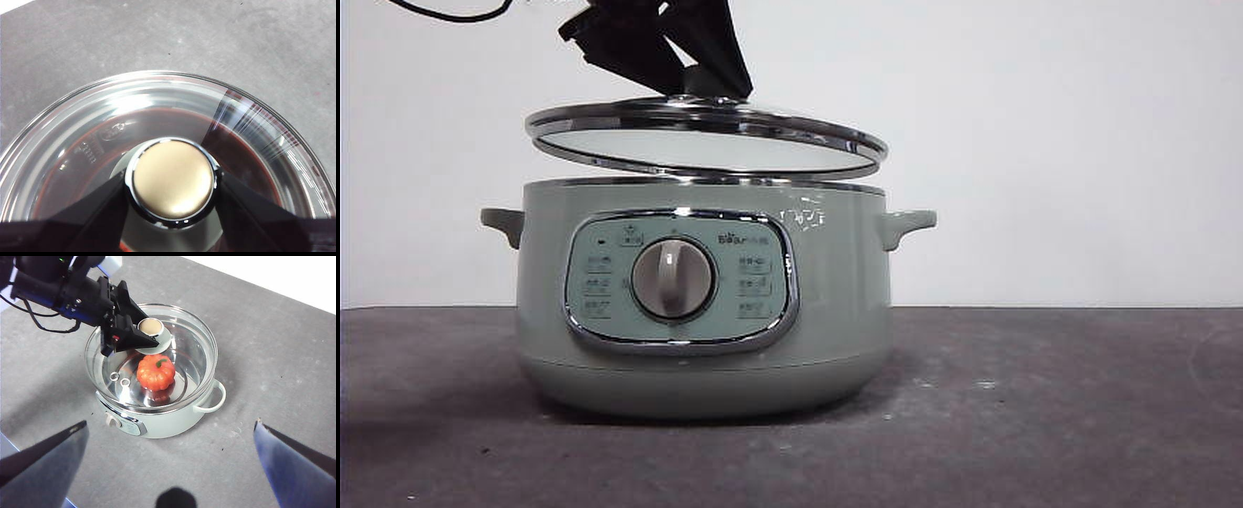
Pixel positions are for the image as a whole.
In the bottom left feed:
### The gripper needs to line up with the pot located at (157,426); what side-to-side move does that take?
left: 2.5 cm

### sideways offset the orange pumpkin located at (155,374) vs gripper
left: 3.2 cm

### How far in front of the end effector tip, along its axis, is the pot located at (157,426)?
25.4 cm

